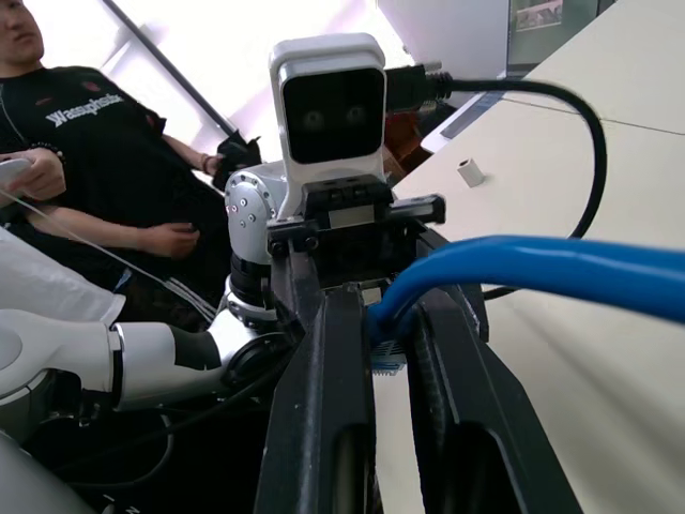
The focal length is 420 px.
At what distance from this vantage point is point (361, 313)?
0.254ft

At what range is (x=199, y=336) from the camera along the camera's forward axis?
363mm

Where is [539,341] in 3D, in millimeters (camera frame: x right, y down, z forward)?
(160, 64, 337)

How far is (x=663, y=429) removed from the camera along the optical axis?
0.243m

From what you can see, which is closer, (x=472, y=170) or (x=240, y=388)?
(x=240, y=388)

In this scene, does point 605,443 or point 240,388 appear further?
point 240,388

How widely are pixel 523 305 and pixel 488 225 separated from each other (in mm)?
146

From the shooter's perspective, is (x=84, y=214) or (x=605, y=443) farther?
(x=84, y=214)

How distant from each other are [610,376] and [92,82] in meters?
1.178

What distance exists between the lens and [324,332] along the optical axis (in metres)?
0.072

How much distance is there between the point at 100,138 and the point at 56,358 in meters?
0.854

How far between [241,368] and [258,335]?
0.097 feet

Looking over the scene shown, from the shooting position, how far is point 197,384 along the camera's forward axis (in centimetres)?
34.1

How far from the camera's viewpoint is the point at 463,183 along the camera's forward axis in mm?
602

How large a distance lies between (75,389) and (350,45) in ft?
0.928

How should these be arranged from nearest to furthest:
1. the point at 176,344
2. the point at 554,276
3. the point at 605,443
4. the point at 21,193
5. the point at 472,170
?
the point at 554,276 → the point at 605,443 → the point at 176,344 → the point at 472,170 → the point at 21,193

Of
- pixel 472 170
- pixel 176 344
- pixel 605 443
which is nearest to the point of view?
pixel 605 443

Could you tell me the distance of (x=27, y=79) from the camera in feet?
3.108

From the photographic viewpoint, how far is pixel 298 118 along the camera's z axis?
0.164m

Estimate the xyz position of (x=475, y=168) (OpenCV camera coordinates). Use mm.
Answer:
(184, -124, 570)

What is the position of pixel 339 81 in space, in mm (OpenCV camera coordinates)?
(0, -66, 156)

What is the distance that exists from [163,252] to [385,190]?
0.891 metres

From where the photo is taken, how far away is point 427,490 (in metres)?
0.068
